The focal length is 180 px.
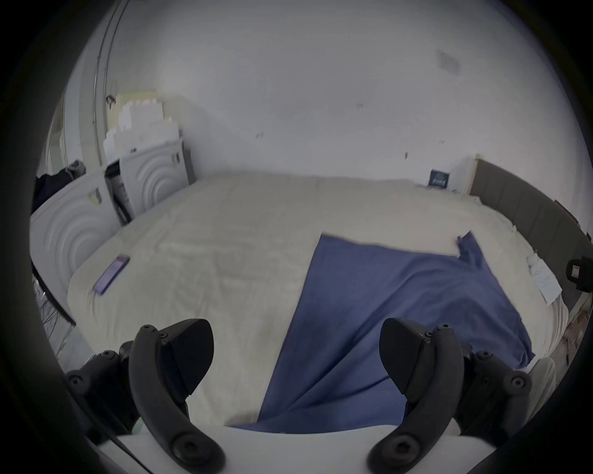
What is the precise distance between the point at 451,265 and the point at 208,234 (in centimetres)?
71.8

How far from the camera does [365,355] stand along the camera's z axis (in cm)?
22.1

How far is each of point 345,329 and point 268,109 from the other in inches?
48.08

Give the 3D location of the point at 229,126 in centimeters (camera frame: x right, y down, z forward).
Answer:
(-48.0, -79.1, 101.8)

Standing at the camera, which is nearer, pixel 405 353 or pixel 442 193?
pixel 405 353

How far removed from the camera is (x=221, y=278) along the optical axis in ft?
1.187

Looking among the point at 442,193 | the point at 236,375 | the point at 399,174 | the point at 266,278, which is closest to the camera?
the point at 236,375

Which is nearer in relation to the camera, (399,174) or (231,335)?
(231,335)

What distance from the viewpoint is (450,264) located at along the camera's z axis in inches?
14.10

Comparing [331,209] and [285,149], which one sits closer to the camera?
[331,209]

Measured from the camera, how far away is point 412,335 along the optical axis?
62 mm

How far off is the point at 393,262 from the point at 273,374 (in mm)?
353

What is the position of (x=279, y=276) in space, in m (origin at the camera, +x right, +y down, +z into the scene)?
(-0.037, 0.083, 0.370)

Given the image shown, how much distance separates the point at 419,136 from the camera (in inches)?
33.25

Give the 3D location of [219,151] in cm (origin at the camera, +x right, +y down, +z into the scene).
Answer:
(-58.2, -64.7, 113.4)

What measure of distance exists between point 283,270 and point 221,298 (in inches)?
5.77

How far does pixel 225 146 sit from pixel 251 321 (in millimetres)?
1246

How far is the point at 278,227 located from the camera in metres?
0.523

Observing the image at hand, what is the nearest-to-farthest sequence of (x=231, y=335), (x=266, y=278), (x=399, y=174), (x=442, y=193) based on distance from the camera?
(x=231, y=335)
(x=266, y=278)
(x=442, y=193)
(x=399, y=174)

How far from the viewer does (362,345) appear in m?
0.237

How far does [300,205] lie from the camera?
0.650 metres

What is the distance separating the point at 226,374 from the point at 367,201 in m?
0.720

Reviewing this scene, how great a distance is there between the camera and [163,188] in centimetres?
90.9
